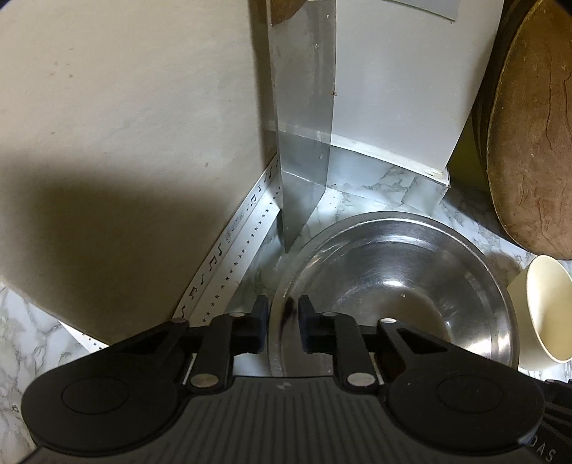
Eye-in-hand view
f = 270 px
Check if the surface at (437, 302) is closer to camera than the beige plaster wall at (125, 107).
No.
Work out whether the surface at (314, 166) or the surface at (298, 17) is the more distant one.
The surface at (314, 166).
Report the depth value at the surface at (383, 221). [cm] Roughly is fine.
19 centimeters.
Which sits further from the lens, the surface at (507, 187) or the surface at (209, 340)?
The surface at (507, 187).
